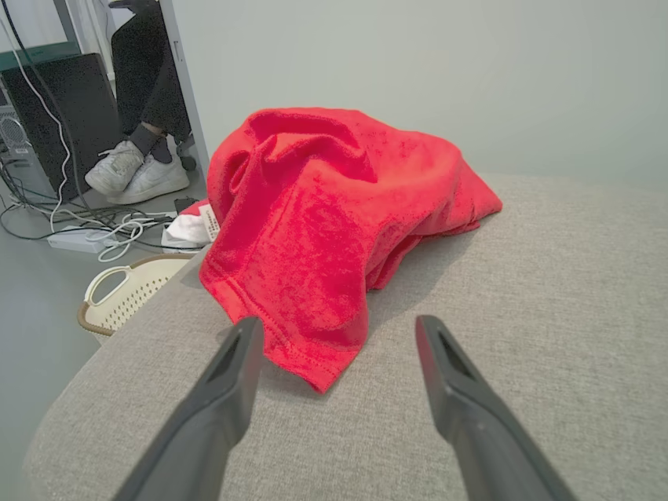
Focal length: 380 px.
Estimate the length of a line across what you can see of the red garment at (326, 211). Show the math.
Real size ~ 17.3 cm
Endpoints: (228, 314), (404, 131)
Apparent size = sqrt((404 - 228)**2 + (314 - 131)**2) = 254 px
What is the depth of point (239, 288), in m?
0.227
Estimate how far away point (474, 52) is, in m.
0.532
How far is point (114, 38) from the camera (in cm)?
110.3
